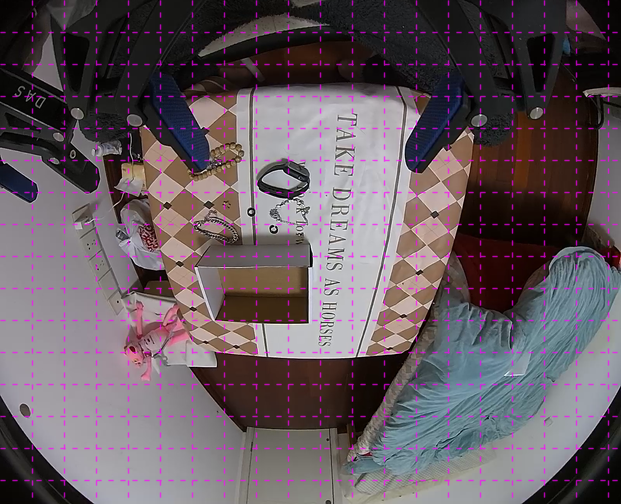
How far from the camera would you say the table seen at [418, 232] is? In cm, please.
39.1 cm
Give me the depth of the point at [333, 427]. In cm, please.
187.4 cm
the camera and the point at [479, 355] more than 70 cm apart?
No
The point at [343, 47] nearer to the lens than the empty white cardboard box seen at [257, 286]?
No
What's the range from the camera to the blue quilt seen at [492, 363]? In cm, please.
37.2 cm
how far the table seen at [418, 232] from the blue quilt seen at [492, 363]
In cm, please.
37.8 cm
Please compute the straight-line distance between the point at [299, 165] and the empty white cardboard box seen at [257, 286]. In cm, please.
23.7 cm
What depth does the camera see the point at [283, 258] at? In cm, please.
35.6 cm
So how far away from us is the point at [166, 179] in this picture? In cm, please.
34.2 cm
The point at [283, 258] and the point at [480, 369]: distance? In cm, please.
51.8 cm
